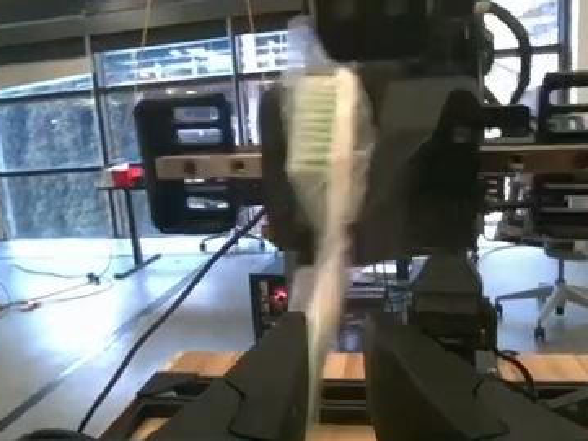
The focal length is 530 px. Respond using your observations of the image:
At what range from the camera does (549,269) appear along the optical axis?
3366 millimetres

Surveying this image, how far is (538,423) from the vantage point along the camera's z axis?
6.1cm

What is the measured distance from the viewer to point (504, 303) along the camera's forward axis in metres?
2.954

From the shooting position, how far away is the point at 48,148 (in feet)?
16.763

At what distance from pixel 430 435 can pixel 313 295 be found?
0.050 metres

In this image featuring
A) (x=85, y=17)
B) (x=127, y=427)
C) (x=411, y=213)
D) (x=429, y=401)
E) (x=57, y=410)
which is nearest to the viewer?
(x=429, y=401)

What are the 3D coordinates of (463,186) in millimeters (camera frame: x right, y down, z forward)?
(55, -11, 172)

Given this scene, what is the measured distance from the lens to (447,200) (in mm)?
173

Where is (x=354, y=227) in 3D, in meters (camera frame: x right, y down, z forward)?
(0.014, 0.002, 0.122)

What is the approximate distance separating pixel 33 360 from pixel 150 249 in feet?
7.426

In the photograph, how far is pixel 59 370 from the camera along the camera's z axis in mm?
2812

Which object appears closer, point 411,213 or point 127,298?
point 411,213

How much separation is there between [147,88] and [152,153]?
4998mm

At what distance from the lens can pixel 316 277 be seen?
11.8 cm

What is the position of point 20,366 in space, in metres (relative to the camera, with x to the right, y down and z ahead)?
(-1.528, 0.819, 2.902)

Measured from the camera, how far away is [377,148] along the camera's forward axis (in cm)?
15.0

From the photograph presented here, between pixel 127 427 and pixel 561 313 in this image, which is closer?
pixel 127 427

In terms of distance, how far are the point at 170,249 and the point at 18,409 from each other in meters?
2.813

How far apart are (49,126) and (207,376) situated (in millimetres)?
5033

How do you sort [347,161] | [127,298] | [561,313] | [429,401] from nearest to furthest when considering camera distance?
[429,401] → [347,161] → [561,313] → [127,298]

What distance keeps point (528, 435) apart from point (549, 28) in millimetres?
4522

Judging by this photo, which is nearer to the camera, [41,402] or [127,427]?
[127,427]

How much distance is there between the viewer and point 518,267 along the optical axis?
3.456 metres
